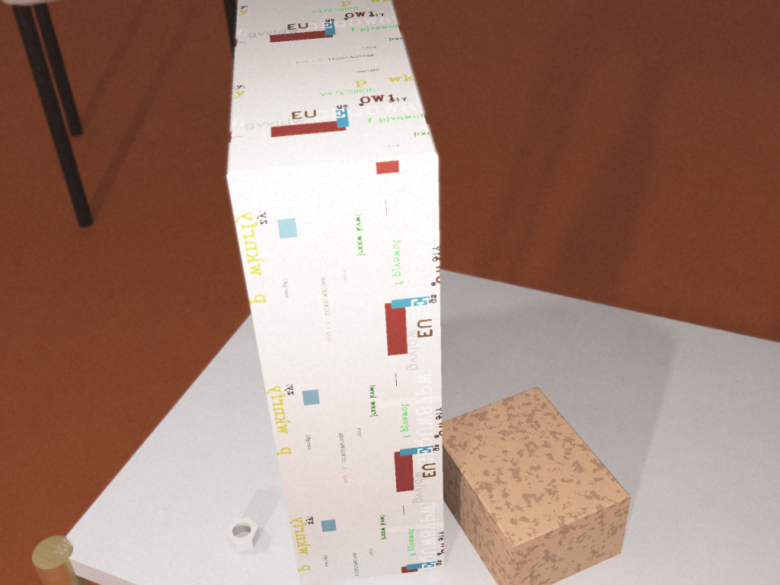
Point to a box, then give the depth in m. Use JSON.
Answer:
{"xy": [530, 491], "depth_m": 0.385}

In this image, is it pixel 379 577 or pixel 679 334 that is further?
pixel 679 334

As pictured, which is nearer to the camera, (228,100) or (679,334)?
(679,334)

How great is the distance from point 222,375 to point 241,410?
30 millimetres

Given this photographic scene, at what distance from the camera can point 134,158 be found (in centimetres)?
195.8

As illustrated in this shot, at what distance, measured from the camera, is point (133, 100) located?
2169 mm

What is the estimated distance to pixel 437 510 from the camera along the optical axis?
0.379 m

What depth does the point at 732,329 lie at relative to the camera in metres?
1.447

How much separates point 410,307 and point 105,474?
1.070 m

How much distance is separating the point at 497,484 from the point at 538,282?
119.4cm

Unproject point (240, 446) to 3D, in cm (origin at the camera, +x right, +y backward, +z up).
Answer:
(-7.5, -46.6, -7.7)

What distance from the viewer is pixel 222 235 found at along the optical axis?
1.715 metres

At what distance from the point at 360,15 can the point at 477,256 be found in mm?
1278

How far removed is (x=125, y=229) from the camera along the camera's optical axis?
174.6cm

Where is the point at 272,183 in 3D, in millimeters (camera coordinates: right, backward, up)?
(-35, -276, 33)

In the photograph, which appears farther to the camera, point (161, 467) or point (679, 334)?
point (679, 334)

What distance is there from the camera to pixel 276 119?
29.8 cm

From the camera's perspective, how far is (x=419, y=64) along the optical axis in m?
2.254
